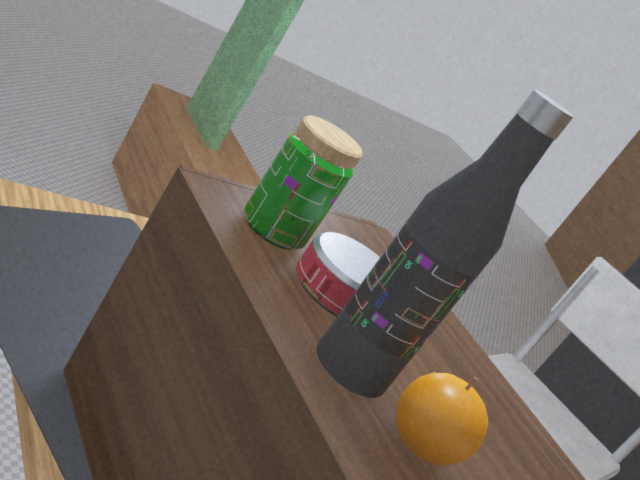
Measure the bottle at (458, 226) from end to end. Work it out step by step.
Real span: about 23.2 cm
Opposite edges: (340, 384), (553, 101)
Span in pixels = sqrt((553 - 340)^2 + (384 - 101)^2) = 354 px
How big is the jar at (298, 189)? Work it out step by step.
Real span: about 11.3 cm
Opposite edges: (266, 241), (337, 128)
Span in pixels = sqrt((337 - 266)^2 + (241 - 128)^2) = 133 px
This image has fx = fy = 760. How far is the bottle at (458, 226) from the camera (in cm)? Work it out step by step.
Distance = focal length * real span / span in pixels = 760 * 23.2 / 354 = 49.8 cm
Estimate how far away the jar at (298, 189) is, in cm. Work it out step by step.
Distance = focal length * real span / span in pixels = 760 * 11.3 / 133 = 64.6 cm
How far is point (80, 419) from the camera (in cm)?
71.4
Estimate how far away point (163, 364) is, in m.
0.62
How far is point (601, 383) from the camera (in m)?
2.81
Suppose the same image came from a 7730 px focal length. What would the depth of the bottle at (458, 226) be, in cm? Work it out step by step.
Distance = focal length * real span / span in pixels = 7730 * 23.2 / 354 = 506.6 cm
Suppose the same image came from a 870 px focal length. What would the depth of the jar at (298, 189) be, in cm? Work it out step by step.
Distance = focal length * real span / span in pixels = 870 * 11.3 / 133 = 73.9 cm
